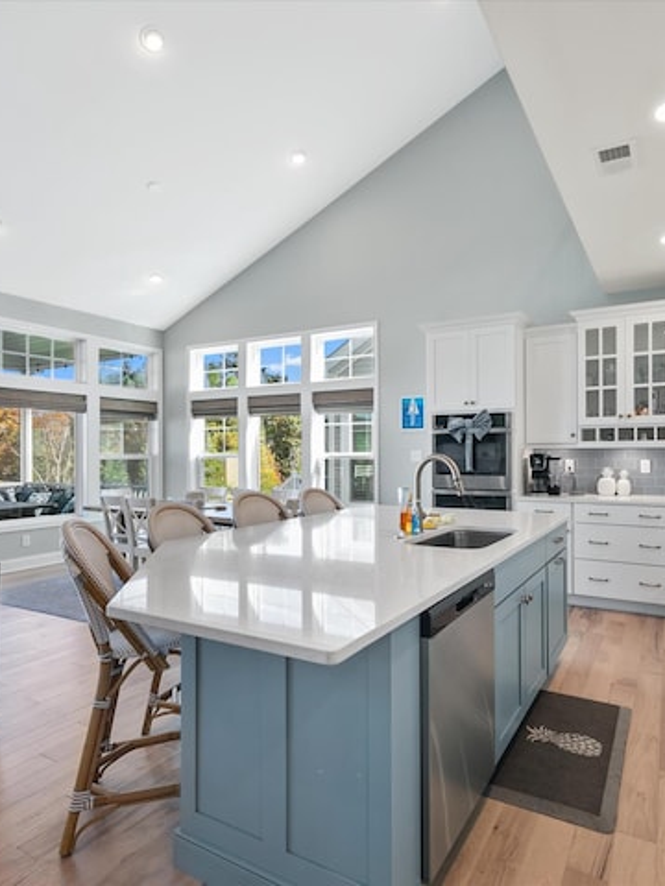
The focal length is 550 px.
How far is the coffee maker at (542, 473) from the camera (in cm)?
484.4
